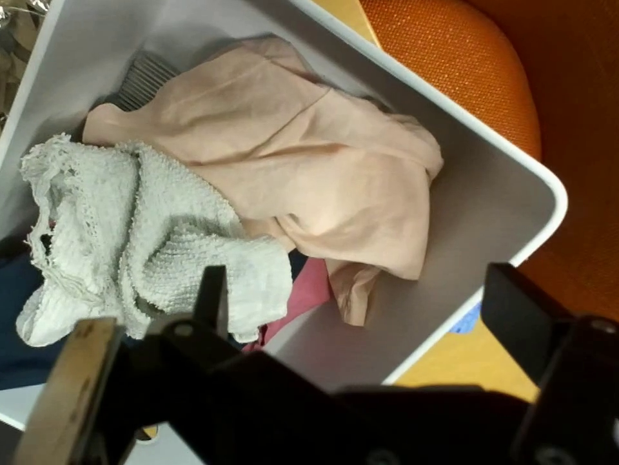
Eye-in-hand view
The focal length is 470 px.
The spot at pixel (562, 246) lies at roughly 0.74 m from the camera.
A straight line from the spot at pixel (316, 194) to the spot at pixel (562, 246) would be 0.55 m long.
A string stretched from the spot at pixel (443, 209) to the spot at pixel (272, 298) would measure 0.14 m.
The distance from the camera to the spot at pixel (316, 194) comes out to 0.34 m.
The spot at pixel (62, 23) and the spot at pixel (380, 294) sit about 0.28 m from each other.
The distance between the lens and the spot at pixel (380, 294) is 0.39 m.
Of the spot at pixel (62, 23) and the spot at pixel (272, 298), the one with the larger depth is the spot at pixel (272, 298).
